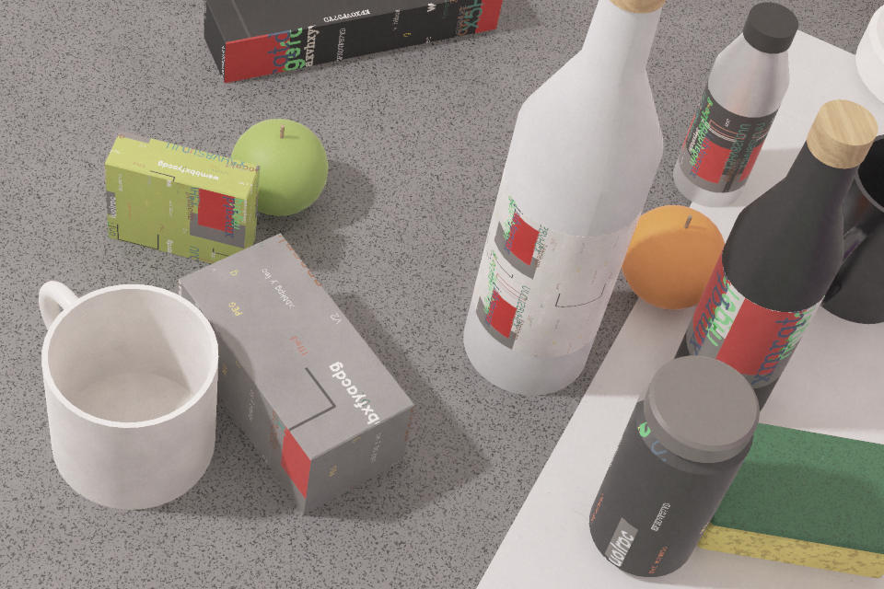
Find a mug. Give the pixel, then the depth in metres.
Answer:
[129, 380], 0.894 metres

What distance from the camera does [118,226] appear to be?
0.945 metres

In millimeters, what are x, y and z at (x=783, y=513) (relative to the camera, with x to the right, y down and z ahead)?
(186, 120, 862)

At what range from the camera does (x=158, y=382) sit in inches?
35.27

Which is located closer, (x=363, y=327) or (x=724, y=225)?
(x=363, y=327)

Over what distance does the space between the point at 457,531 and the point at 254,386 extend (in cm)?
13.8

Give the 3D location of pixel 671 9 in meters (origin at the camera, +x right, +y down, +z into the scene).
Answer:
(0.166, -0.206, 1.147)

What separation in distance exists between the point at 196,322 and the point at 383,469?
0.447ft

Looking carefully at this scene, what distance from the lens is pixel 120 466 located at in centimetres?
81.4

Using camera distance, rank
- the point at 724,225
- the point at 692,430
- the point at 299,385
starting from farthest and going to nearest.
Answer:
the point at 724,225 → the point at 299,385 → the point at 692,430

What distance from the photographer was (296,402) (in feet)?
2.737

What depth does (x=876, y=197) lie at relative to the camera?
1001 mm

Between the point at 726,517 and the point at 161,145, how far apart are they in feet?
1.252

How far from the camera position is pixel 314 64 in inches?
41.89

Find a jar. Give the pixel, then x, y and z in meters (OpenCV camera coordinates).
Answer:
(673, 465), at (0.113, 0.083, 0.771)

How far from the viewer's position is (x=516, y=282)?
855mm

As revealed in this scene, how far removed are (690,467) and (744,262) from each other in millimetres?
124

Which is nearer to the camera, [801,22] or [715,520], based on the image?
[715,520]

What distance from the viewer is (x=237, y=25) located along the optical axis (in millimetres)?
1025
